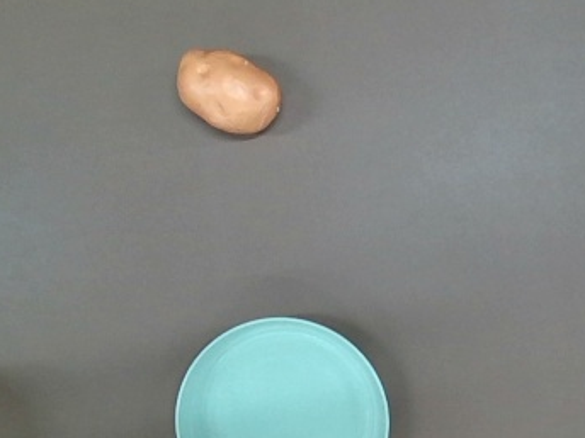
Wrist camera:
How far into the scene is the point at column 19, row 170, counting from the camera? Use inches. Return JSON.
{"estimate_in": 26}

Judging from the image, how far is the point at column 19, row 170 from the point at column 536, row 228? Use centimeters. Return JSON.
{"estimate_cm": 49}

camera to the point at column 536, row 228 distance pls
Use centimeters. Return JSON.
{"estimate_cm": 59}

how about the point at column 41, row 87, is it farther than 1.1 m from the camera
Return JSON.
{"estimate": false}

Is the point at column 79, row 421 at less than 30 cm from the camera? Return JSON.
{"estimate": false}

